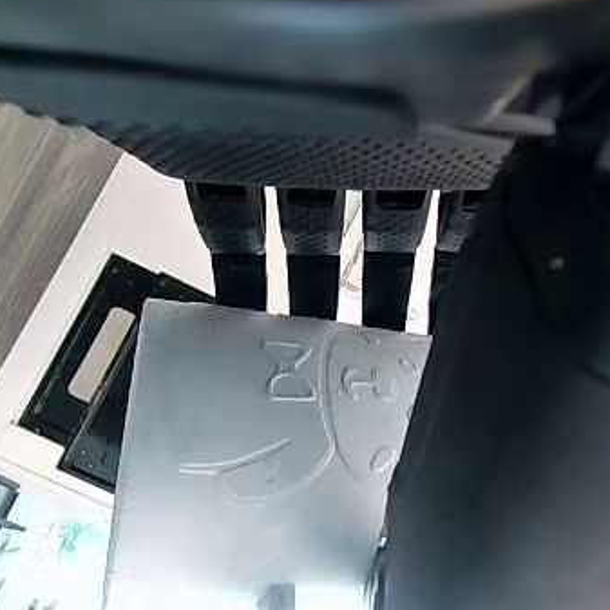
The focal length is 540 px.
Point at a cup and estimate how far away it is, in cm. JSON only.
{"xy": [238, 464], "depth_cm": 10.6}
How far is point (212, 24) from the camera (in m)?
0.045
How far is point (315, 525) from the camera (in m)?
0.105
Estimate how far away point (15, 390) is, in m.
1.559
